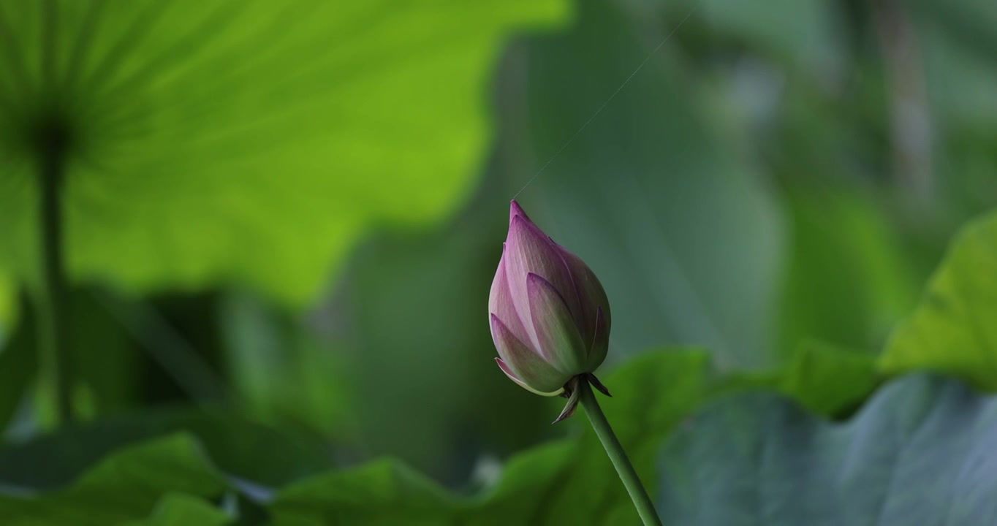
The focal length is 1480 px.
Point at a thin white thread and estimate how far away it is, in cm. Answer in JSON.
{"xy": [604, 104], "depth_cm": 80.4}
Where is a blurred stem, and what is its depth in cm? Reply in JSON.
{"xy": [54, 274], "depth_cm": 140.9}
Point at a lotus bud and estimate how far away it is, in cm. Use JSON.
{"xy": [547, 314], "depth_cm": 68.7}
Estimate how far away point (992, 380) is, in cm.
110.7
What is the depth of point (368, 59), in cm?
161.8
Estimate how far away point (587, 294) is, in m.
0.699
